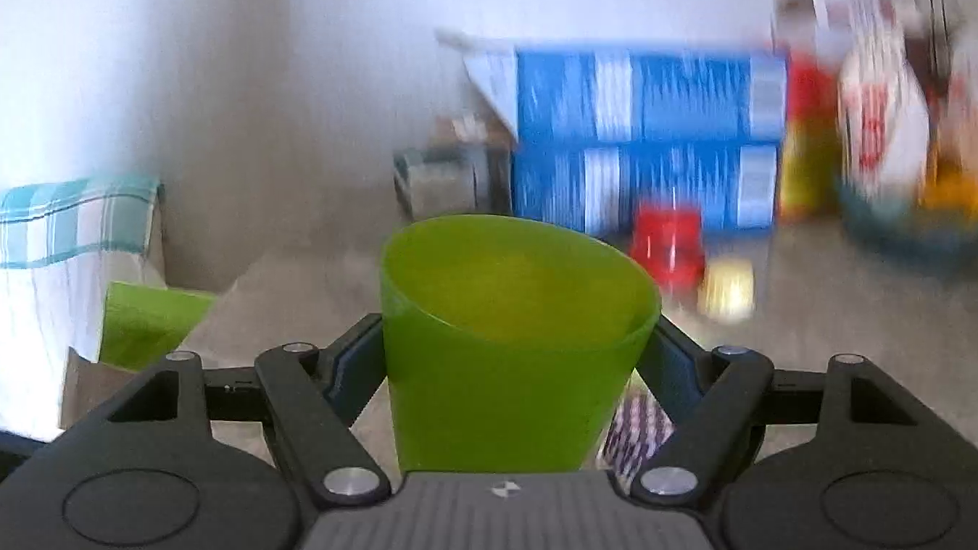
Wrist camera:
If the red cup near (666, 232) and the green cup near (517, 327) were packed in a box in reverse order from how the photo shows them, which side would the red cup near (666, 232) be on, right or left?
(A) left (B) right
A
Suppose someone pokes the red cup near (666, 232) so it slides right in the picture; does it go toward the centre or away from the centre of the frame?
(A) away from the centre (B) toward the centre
A
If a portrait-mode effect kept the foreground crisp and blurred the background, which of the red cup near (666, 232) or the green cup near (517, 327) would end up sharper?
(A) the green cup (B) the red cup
A
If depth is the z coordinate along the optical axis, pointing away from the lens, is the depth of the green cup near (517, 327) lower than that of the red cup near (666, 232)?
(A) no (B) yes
B
